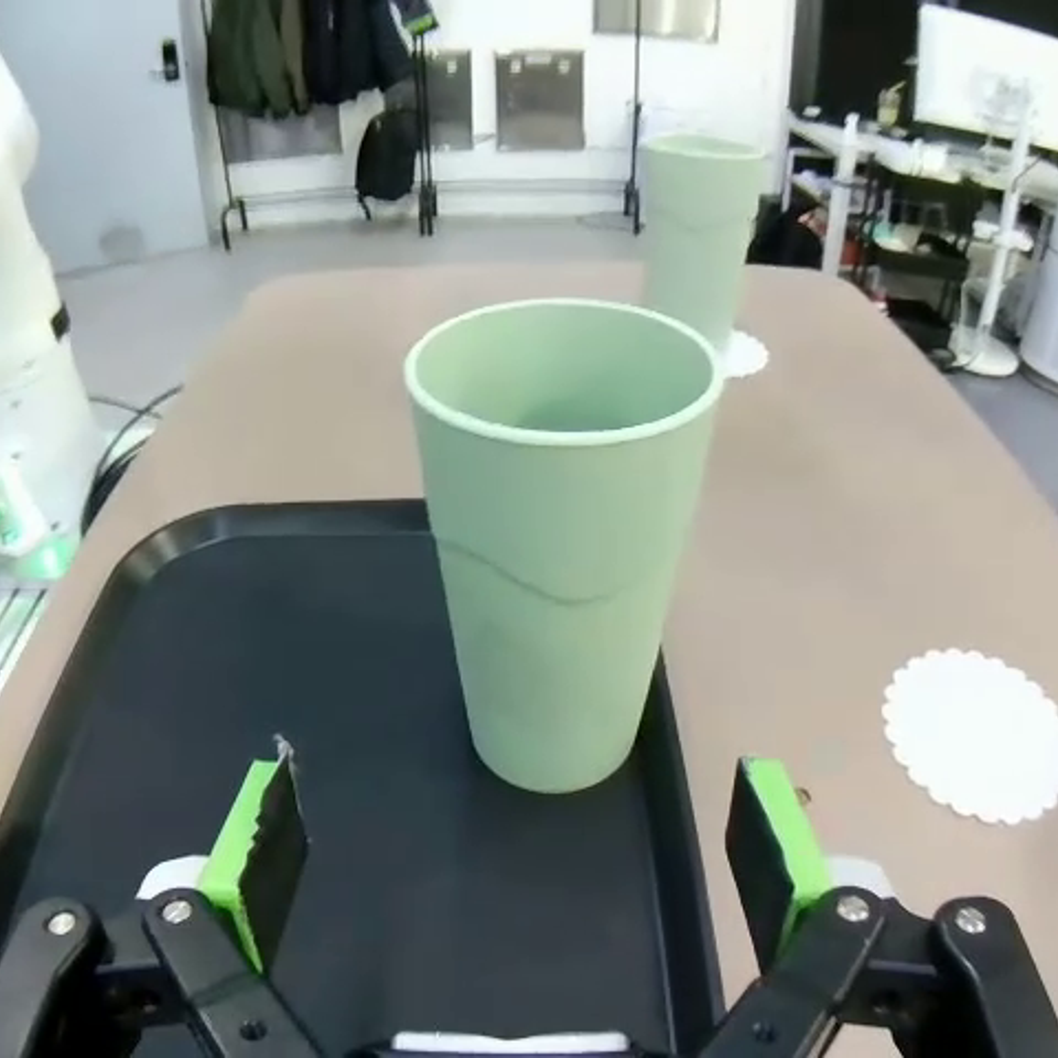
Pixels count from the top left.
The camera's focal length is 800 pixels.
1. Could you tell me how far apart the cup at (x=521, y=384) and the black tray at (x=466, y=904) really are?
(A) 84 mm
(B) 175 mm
B
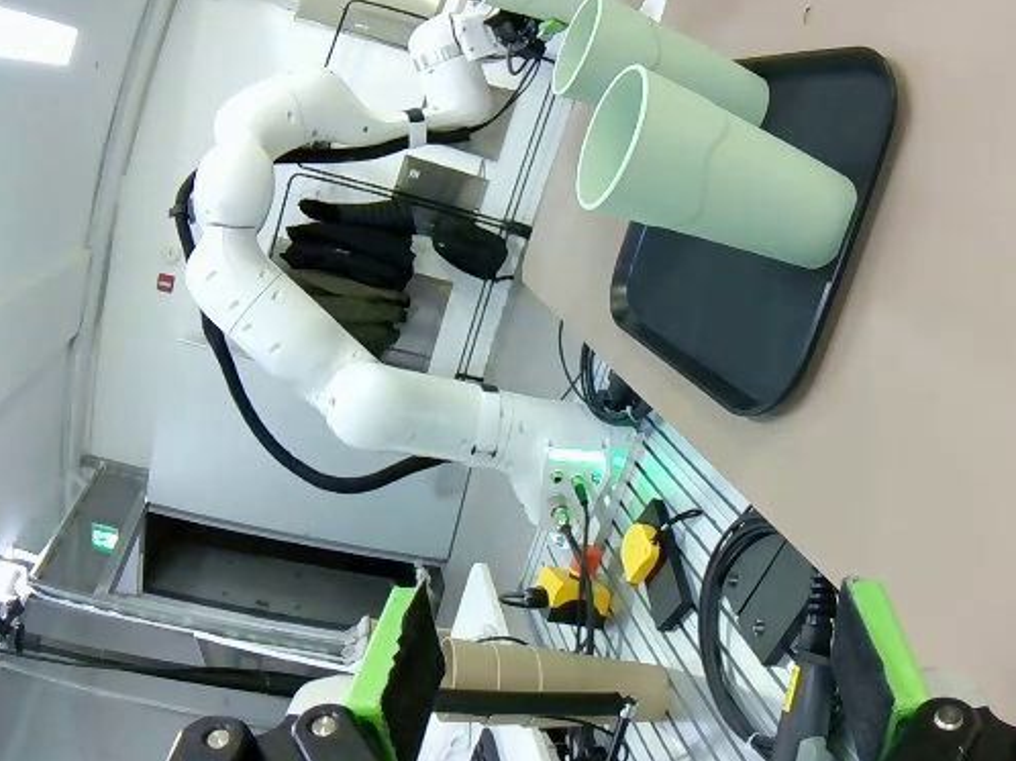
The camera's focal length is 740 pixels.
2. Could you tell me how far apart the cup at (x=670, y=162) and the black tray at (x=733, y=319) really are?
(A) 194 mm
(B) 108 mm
A
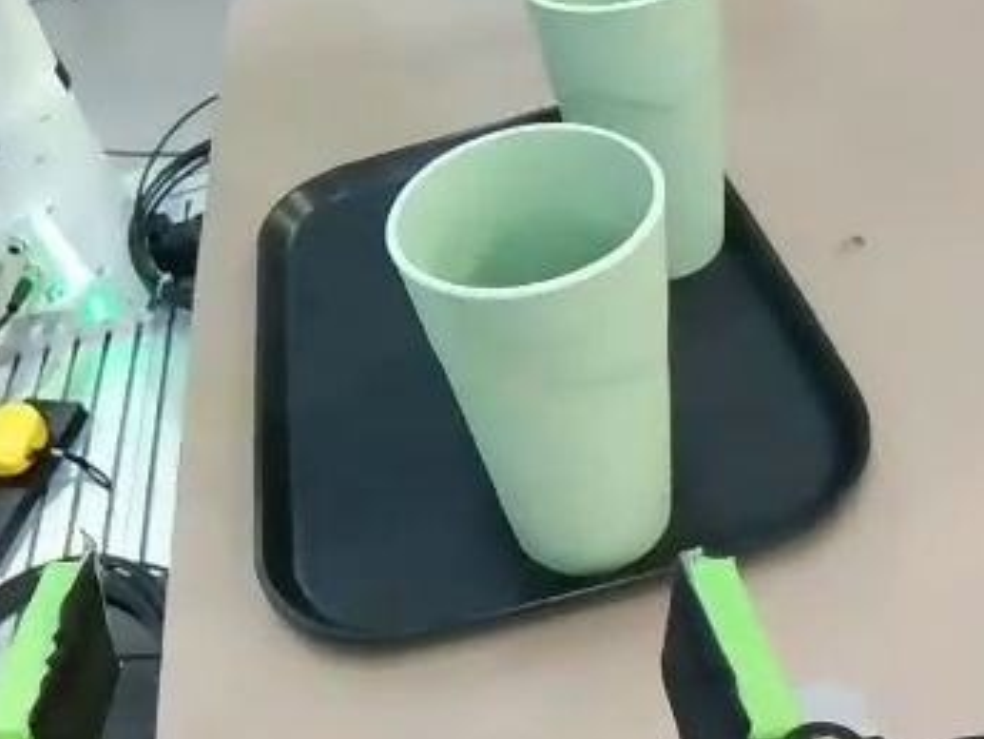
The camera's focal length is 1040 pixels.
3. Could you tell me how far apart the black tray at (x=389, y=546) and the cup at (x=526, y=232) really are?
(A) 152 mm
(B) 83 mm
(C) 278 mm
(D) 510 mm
A
